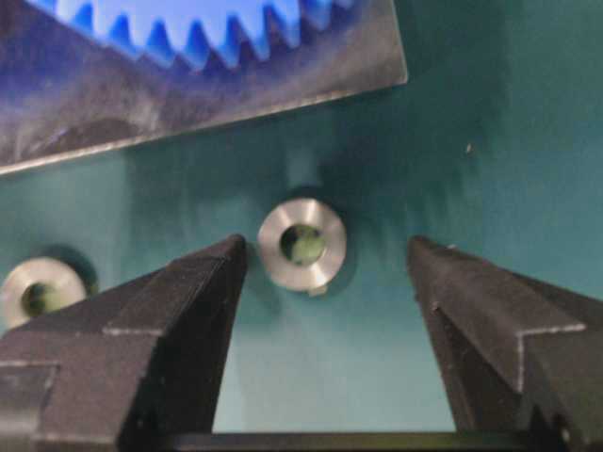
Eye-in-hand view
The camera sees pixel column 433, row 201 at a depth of 0.164 m.
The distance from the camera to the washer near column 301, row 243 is 0.164 m.
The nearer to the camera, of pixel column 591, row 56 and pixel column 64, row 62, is pixel column 64, row 62.
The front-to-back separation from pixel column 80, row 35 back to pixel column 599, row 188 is 0.026 m.
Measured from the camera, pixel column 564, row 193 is 0.163 m away.
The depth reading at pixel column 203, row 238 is 0.164 m.
